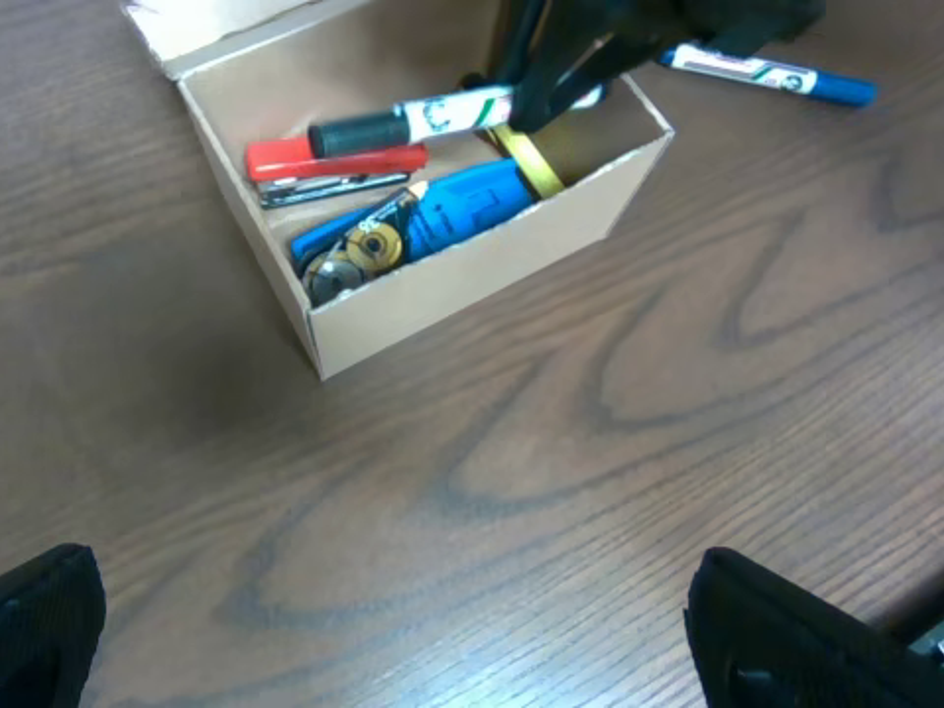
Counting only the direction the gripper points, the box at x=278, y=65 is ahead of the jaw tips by 28 centimeters.
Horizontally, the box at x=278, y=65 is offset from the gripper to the left.
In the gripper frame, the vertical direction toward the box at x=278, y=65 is up.
